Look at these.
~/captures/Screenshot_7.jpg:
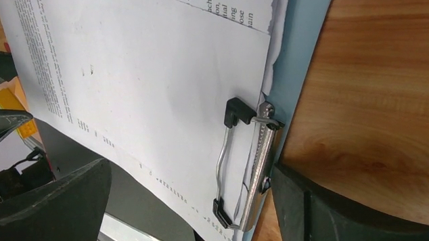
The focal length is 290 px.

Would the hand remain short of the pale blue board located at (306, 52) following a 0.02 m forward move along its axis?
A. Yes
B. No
B. No
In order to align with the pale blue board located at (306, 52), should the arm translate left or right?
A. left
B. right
B. right
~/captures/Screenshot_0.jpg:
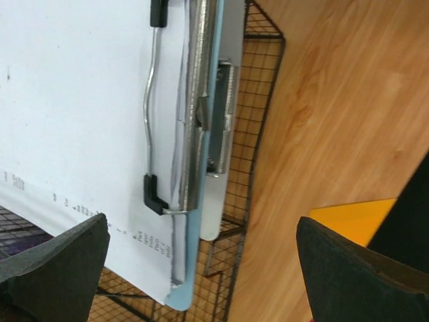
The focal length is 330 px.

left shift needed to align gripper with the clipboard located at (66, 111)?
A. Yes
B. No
A. Yes
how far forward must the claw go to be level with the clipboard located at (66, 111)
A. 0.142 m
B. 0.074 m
B. 0.074 m
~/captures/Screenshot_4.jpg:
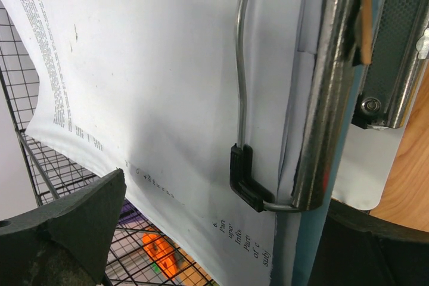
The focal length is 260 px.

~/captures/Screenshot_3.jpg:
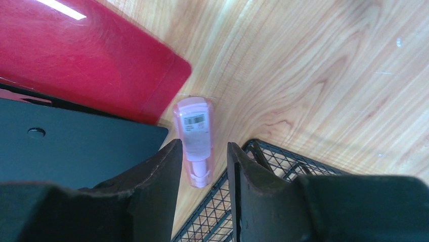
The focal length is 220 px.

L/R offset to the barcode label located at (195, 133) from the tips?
0.006 m to the left.
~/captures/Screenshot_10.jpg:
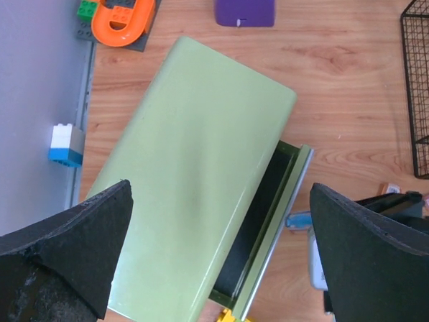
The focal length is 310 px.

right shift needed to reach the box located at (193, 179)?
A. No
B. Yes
A. No
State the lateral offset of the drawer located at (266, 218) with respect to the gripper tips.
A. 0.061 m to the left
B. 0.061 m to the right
B. 0.061 m to the right
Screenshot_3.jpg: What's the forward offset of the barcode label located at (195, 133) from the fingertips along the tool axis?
0.006 m.
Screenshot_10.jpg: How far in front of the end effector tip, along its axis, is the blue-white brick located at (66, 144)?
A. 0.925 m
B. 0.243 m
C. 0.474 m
B. 0.243 m
